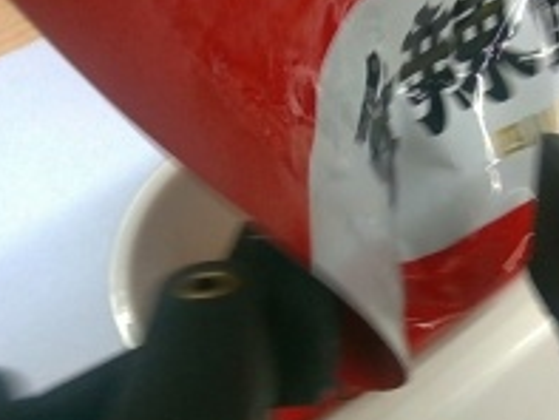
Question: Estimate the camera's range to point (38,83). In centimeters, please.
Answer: That's 24.5 centimeters.

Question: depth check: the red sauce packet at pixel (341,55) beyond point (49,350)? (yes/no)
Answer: no

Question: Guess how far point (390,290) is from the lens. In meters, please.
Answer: The depth is 0.089 meters.

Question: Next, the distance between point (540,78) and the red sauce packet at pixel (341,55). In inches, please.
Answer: About 1.7 inches, straight-line.

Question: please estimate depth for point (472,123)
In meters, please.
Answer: 0.101 meters, roughly.

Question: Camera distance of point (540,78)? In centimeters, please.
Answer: It's about 10.2 centimeters away.

